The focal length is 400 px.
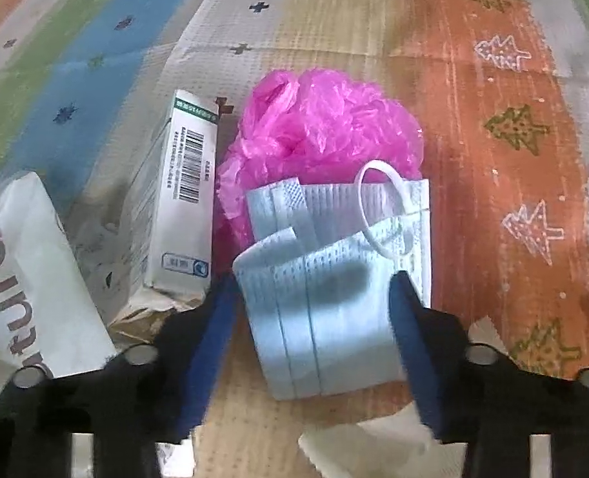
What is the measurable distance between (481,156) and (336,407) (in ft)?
0.511

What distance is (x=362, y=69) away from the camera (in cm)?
24.3

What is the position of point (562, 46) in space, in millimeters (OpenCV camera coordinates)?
(212, -145, 233)

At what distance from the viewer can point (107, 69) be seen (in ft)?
0.944

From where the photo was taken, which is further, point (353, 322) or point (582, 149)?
point (582, 149)

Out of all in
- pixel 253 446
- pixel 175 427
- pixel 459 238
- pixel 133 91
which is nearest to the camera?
pixel 175 427

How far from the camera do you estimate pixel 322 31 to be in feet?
0.866

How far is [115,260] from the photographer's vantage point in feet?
0.651

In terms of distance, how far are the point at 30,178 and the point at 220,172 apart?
0.262ft

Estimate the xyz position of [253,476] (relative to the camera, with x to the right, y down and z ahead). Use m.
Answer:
(-0.019, 0.106, 0.152)

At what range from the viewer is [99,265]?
8.12 inches

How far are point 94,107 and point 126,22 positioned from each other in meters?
0.115

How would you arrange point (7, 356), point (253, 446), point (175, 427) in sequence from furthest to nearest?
point (253, 446) > point (7, 356) > point (175, 427)

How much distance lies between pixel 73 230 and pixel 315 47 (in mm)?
206

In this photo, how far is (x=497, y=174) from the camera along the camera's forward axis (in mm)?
200

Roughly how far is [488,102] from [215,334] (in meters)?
0.218

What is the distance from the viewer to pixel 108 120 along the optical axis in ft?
0.850

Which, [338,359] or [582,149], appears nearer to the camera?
[338,359]

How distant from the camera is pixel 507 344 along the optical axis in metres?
0.163

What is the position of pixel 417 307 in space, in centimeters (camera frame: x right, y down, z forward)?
(3.2, 1.8, 9.9)

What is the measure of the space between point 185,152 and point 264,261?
6.7cm

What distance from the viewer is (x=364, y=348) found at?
0.141m
